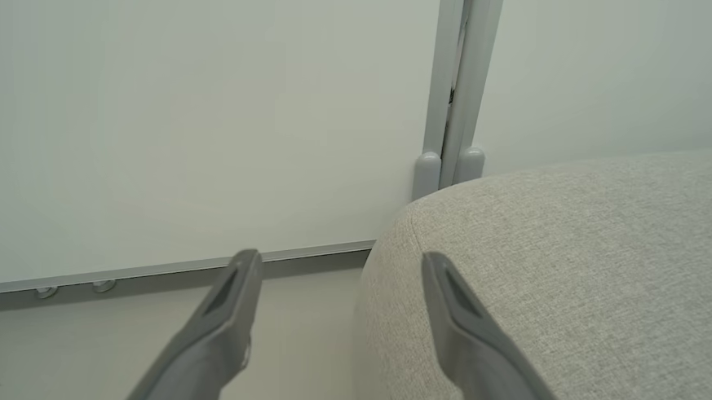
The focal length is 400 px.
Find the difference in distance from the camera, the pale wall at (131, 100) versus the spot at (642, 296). Depth difference is 268 mm.
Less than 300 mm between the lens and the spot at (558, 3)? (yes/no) No.
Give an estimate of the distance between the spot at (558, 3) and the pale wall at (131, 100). About 549 mm, straight-line.
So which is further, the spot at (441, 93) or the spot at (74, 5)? That's the spot at (441, 93).
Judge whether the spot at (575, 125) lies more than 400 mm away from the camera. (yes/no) Yes.
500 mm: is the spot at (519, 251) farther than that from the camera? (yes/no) No.
